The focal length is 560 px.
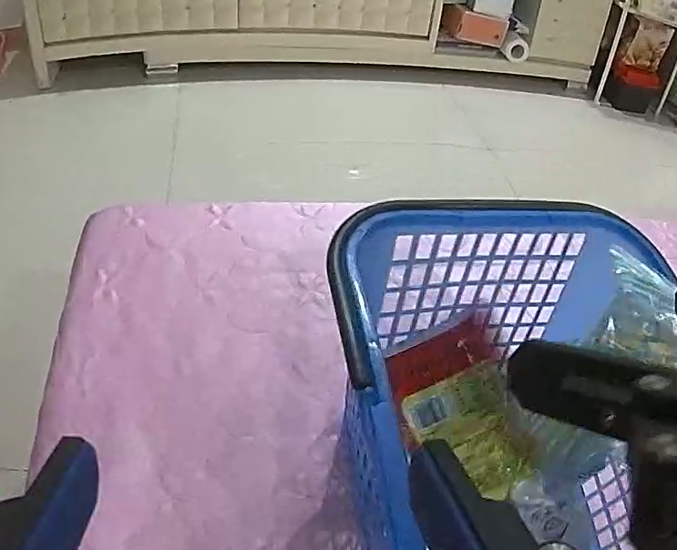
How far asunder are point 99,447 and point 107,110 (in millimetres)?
1198

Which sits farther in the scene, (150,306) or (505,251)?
(150,306)

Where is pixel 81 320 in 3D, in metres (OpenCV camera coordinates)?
(-0.164, 0.029, 0.331)

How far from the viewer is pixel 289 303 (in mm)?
364

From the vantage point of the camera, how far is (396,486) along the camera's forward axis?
6.31 inches

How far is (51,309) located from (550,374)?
0.903 metres

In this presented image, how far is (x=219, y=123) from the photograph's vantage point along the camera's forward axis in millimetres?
1262

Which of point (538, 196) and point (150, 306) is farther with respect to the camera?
point (538, 196)

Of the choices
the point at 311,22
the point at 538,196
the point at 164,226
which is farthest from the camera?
the point at 311,22

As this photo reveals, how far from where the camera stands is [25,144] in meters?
1.149

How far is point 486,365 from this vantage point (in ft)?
0.986

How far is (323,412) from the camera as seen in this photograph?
31.2 centimetres

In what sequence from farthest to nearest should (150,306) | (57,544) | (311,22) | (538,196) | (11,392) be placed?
1. (311,22)
2. (538,196)
3. (11,392)
4. (150,306)
5. (57,544)

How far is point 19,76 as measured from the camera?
4.506 ft

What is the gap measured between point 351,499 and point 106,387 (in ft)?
0.507

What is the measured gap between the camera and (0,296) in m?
0.852

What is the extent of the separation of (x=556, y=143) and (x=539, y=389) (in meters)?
1.442

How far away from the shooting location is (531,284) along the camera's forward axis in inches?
11.30

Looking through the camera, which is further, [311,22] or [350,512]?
[311,22]

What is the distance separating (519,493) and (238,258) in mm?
241

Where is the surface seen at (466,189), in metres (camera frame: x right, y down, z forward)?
(0.286, -0.186, 1.201)

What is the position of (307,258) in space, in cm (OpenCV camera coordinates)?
(-2.2, -1.2, 39.6)

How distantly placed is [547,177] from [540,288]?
110.5 cm
